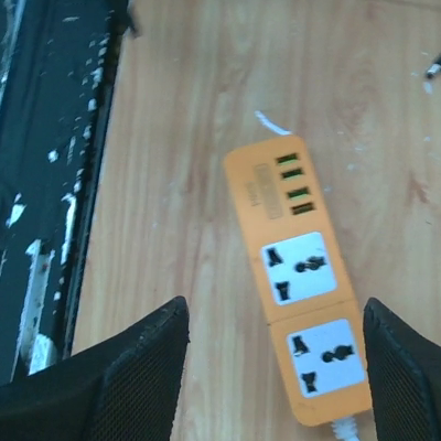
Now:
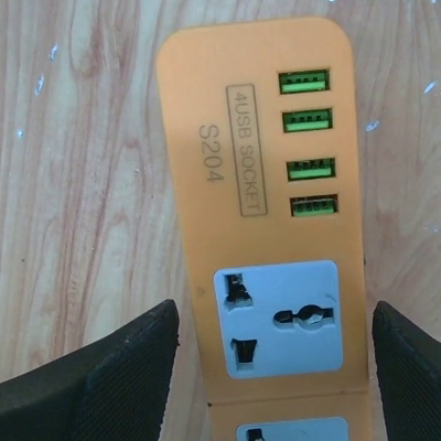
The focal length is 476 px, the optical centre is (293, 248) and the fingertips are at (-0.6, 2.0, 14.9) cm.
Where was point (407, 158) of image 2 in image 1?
[350, 200]
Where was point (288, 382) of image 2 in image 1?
[310, 301]
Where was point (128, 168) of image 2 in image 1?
[209, 231]
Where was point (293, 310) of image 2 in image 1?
[304, 260]
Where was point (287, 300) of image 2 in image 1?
[299, 256]
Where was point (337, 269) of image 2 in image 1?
[321, 235]
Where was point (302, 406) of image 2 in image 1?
[320, 315]
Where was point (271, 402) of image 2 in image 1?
[303, 316]
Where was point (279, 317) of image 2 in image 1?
[297, 266]
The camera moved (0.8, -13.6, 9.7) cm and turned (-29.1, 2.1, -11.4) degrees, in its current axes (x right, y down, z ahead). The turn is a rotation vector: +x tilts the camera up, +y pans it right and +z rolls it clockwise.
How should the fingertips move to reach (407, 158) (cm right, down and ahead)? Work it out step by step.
Same point in image 1: (350, 200)
Lens distortion: small
With the camera's turn undone = (350, 200) rotated by (29.1, -2.1, 11.4) degrees = (379, -66)
Shift in y = -66 - 158 = -224 px
Pixels from centre = -66 - 248 = -314 px
Depth = (focal length * move down - pixels from centre * move ahead) / shift = (476 * (-13.6) - (-314) * 9.7) / (-224) = (-6473.6 - (-3045.8)) / (-224) = -3427.8 / (-224) = 15.3 cm
Right of the camera = (x - centre x) * depth / focal length = (407 - 293) * 15.3 / 476 = 3.7 cm
Down from the camera = (y - centre y) * depth / focal length = (158 - 248) * 15.3 / 476 = -2.9 cm
From the fingertips = (right, down, depth) - fingertips = (3.7, -2.9, 15.3) - (-0.6, 2.0, 14.9) = (4.3, -4.9, 0.4) cm
Would closing now pinch that exact spot? no
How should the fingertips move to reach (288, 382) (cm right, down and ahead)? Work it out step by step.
Same point in image 1: (310, 301)
Lens distortion: small
With the camera's turn undone = (310, 301) rotated by (29.1, -2.1, 11.4) degrees = (307, 51)
Shift in y = 51 - 382 = -331 px
Pixels from centre = 51 - 248 = -197 px
Depth = (focal length * move down - pixels from centre * move ahead) / shift = (476 * (-13.6) - (-197) * 9.7) / (-331) = (-6473.6 - (-1910.9)) / (-331) = -4562.7 / (-331) = 13.8 cm
Right of the camera = (x - centre x) * depth / focal length = (288 - 293) * 13.8 / 476 = -0.1 cm
Down from the camera = (y - centre y) * depth / focal length = (382 - 248) * 13.8 / 476 = 3.9 cm
From the fingertips = (right, down, depth) - fingertips = (-0.1, 3.9, 13.8) - (-0.6, 2.0, 14.9) = (0.5, 1.9, -1.1) cm
Would closing now pinch that exact spot? yes
